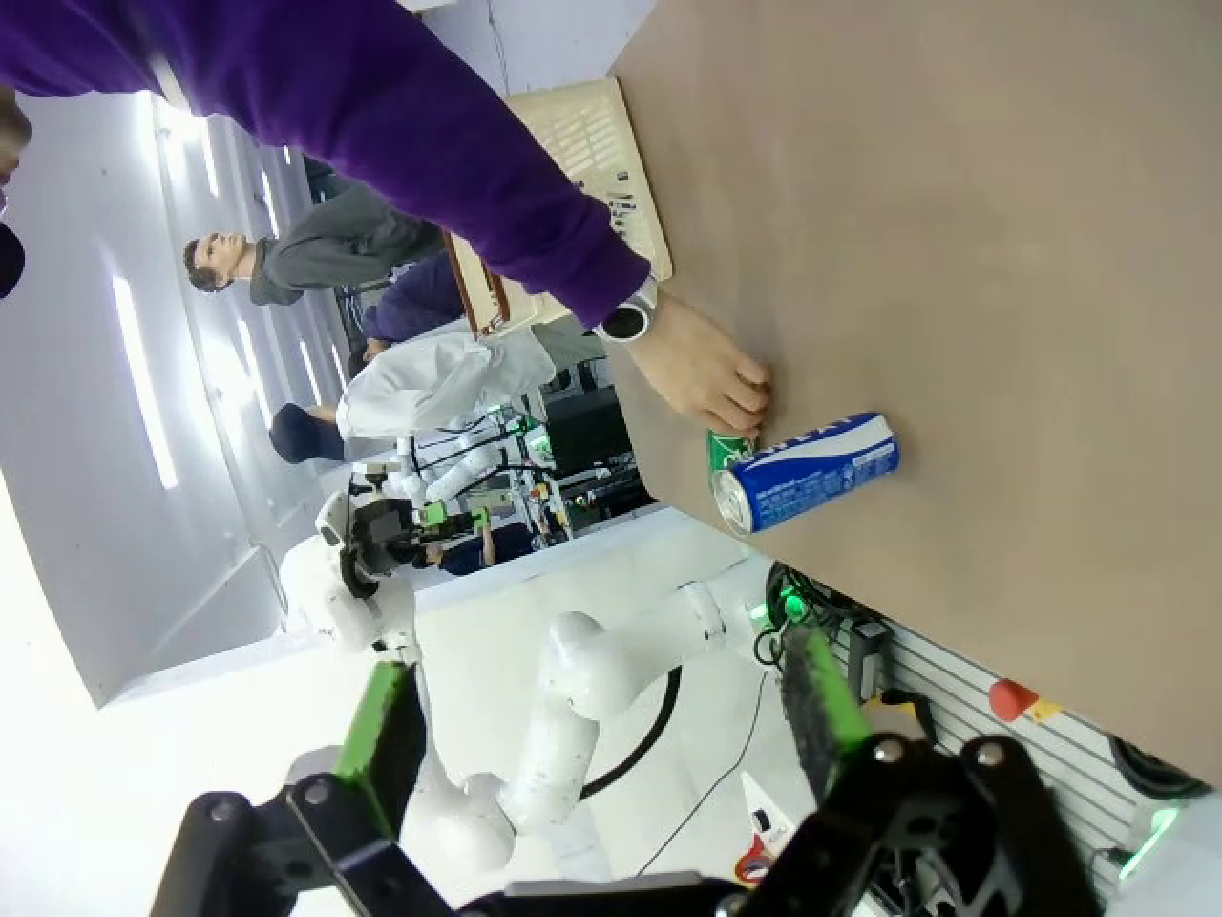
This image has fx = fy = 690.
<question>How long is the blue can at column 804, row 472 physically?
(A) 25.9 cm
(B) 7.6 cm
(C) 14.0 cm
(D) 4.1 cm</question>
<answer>C</answer>
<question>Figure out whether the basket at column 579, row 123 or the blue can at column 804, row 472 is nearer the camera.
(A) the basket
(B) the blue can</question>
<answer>B</answer>
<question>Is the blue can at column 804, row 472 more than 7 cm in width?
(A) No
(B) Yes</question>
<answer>A</answer>
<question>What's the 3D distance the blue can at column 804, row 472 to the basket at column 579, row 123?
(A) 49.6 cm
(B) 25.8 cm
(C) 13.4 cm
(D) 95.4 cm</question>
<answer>A</answer>
